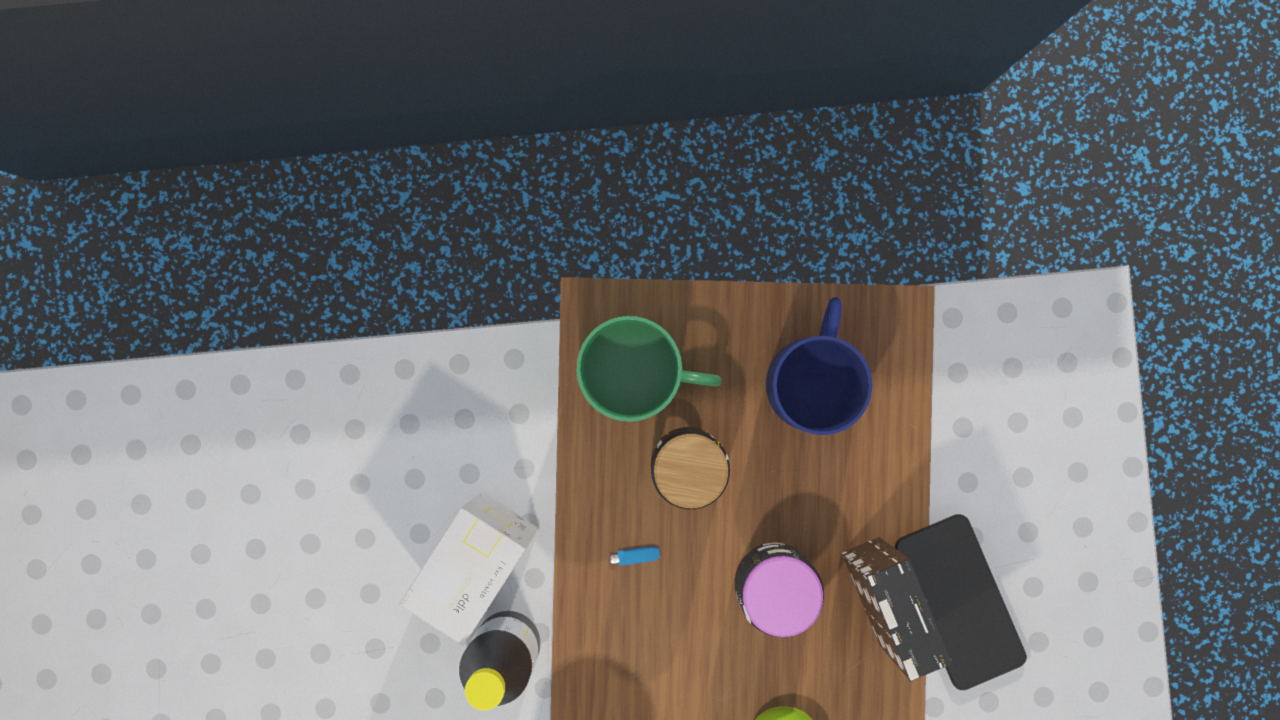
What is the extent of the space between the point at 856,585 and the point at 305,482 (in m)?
0.511

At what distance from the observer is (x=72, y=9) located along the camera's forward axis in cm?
128.6

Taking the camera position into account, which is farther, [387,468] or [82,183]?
[82,183]

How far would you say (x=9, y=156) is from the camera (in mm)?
1953

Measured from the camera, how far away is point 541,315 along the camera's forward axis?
2167mm

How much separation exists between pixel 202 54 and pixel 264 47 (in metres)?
0.056

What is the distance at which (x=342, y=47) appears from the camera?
59.77 inches

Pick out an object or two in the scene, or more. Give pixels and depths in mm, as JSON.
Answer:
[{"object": "mug", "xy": [820, 380], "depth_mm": 1542}, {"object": "jar", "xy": [778, 589], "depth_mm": 1441}]

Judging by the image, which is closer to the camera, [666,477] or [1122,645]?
[666,477]

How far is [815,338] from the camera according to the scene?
1457 mm

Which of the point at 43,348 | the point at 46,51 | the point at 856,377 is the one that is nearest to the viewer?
the point at 46,51

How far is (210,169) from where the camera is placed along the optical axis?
2169 millimetres

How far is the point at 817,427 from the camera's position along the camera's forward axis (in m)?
1.542

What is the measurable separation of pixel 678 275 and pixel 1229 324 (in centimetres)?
70.9

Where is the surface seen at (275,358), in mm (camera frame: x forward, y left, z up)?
(1550, 334, 1)

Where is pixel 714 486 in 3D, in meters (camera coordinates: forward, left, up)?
(1.432, -0.063, -0.107)

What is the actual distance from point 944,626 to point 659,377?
34.4 cm

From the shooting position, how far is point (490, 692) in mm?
1317
